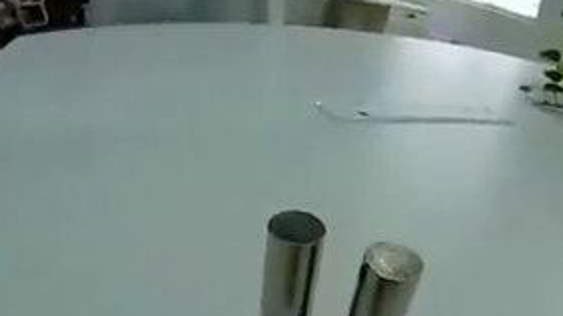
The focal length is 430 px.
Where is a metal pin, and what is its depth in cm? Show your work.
Pixel: (294, 233)
Opposite edges: (261, 287), (313, 294)
Size in the image = √((313 − 261)² + (294 − 287)²) = 52 px
Physical size ≈ 1.8 cm
Depth = focal length × physical size / size in the image = 430 × 1.8 / 52 = 14.9 cm
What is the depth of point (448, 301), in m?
0.217
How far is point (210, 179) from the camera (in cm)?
27.9
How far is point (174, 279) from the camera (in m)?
0.196
